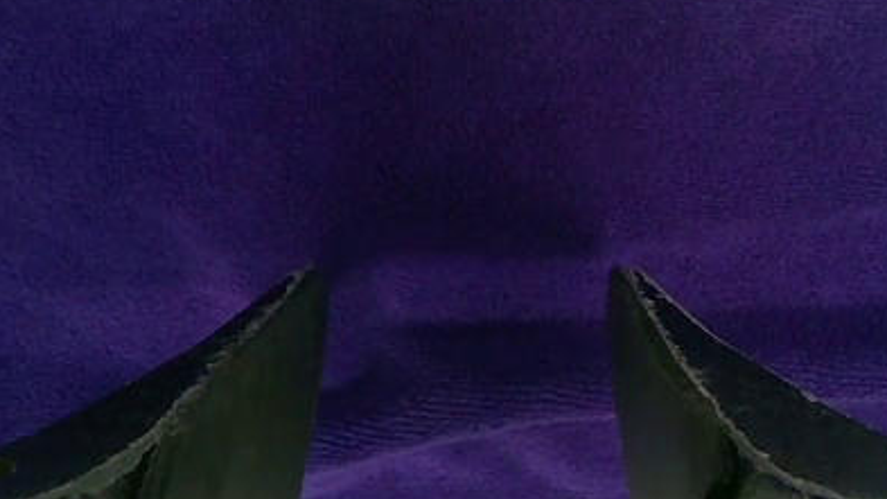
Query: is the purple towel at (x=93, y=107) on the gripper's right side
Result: no
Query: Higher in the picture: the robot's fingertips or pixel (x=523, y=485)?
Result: the robot's fingertips
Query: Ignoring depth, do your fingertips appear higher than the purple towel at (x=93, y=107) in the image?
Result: no
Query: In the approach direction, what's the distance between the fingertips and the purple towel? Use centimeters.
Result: 1.4cm
